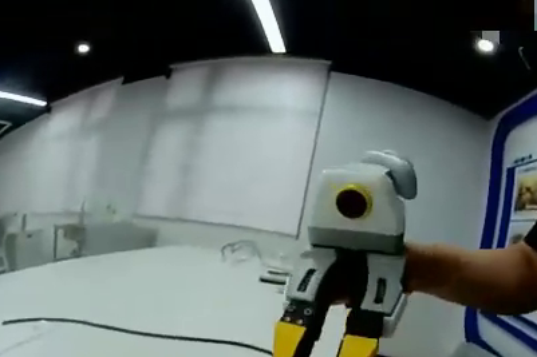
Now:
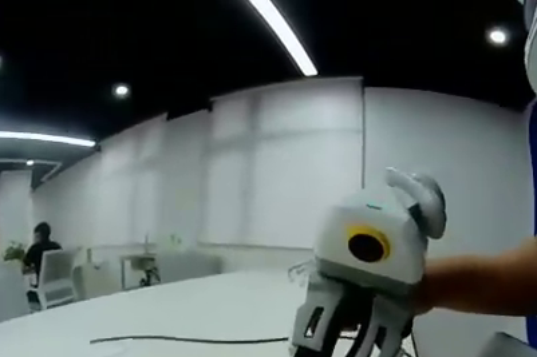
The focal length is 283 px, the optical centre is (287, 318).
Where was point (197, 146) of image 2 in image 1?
[148, 113]
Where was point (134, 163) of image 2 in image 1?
[82, 127]
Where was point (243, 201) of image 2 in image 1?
[185, 173]
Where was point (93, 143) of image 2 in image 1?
[44, 104]
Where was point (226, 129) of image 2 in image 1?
[181, 98]
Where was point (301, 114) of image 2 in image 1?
[260, 91]
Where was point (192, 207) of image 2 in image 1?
[132, 177]
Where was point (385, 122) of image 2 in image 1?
[345, 109]
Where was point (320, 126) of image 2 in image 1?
[277, 105]
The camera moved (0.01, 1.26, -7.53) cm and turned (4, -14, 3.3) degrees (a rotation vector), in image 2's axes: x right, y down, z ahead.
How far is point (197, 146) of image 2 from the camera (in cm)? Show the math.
Same point in image 1: (148, 113)
Lens distortion: too large to triangulate
Depth by eye ≈ 276.3 cm
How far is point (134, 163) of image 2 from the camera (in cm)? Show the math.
Same point in image 1: (82, 127)
Lens distortion: too large to triangulate
Depth by eye ≈ 313.5 cm
